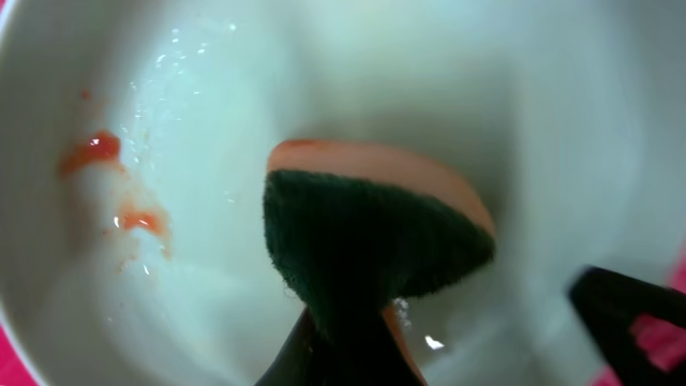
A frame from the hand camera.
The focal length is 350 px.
Any idea how far point column 248, row 85 is from point column 36, row 71 in inches?
about 1.7 inches
Estimate how far from the lens point column 36, row 71 is. Report lengths in inches.
about 2.9 inches
camera to point column 77, row 282 distance pls
Report lengths in inches.
about 3.5 inches
Identify whichever of point column 238, row 44 and point column 500, row 295 lies farther from the camera.
point column 500, row 295
Any idea how far point column 500, row 295 is from point column 86, row 176 in inches?
about 5.3 inches
In terms of distance to the camera, which is greater: point column 572, row 365 or point column 248, row 85?
point column 572, row 365
What's the spatial distance between point column 238, row 44 and point column 572, row 365 in inches?
about 6.2 inches
